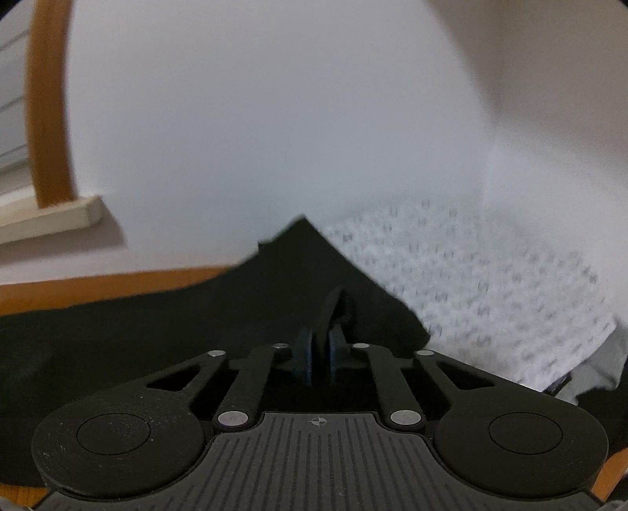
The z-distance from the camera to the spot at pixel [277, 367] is 9 cm.
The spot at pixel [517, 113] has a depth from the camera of 29 cm.
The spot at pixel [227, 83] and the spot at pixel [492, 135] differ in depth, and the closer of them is the spot at pixel [227, 83].
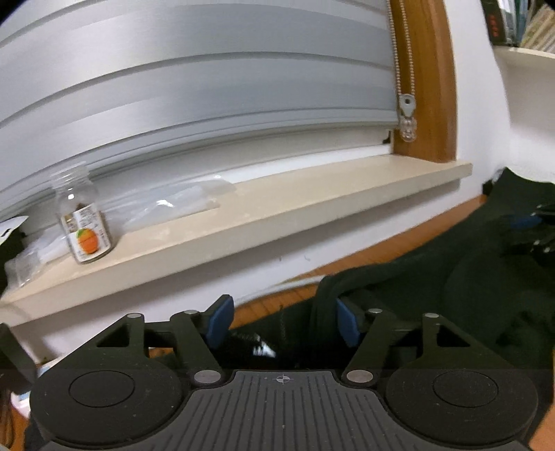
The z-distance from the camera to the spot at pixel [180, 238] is 21 cm.
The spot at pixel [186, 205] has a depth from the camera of 25 cm.
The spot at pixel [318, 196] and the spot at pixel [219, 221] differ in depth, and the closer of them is the spot at pixel [219, 221].
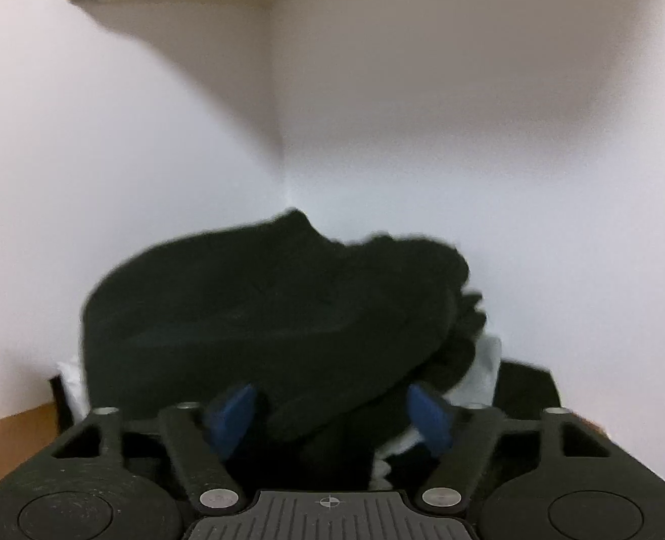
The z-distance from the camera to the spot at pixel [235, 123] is 42 cm.
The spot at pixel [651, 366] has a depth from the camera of 19 cm.
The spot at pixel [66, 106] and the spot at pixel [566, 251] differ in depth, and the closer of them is the spot at pixel [566, 251].
